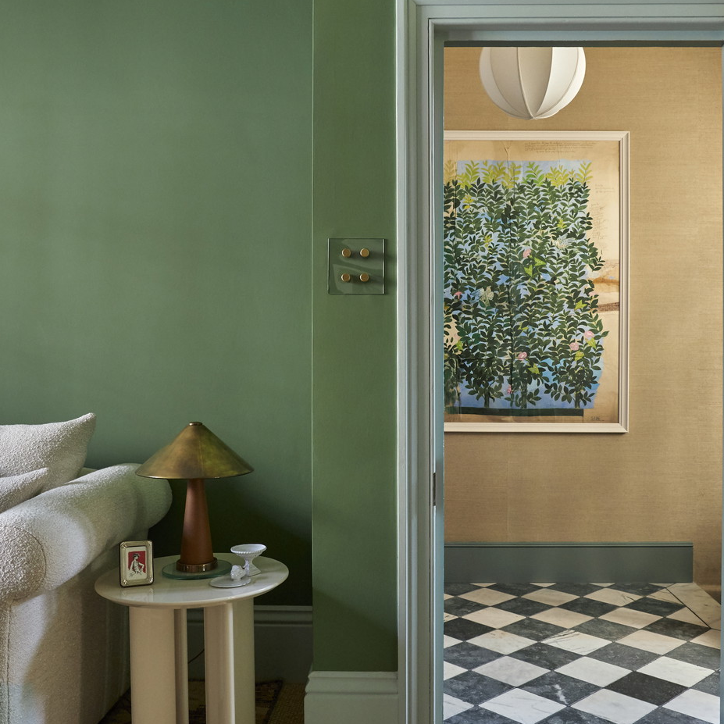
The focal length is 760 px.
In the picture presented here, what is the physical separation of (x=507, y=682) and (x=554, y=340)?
5.73 ft

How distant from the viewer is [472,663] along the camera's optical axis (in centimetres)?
288

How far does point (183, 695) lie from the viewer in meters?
2.13

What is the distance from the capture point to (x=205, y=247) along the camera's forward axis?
273cm

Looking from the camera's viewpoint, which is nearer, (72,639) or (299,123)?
(72,639)

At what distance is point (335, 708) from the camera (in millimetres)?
2069

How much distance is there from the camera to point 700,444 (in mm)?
3761

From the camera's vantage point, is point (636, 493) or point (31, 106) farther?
point (636, 493)

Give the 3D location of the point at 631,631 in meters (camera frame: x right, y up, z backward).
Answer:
(1.15, -1.15, -3.18)

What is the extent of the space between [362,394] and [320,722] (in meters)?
0.91

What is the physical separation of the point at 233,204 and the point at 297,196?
0.23 m

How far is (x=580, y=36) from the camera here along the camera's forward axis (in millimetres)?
2099

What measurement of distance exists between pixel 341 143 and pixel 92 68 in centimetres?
121

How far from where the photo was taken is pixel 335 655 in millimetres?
2106

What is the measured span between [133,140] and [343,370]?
1290 mm

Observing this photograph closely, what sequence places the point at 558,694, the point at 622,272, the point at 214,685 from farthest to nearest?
the point at 622,272 → the point at 558,694 → the point at 214,685

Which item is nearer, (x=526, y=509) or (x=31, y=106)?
(x=31, y=106)

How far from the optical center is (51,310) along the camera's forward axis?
9.09ft

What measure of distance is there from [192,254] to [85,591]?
120 cm

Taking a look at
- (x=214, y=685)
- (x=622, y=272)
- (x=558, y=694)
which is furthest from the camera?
(x=622, y=272)

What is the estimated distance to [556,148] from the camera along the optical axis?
150 inches

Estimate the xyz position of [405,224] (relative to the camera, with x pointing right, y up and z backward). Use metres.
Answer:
(0.12, 0.37, -2.05)

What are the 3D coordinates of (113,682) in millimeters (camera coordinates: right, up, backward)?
(-767, -990, -2348)
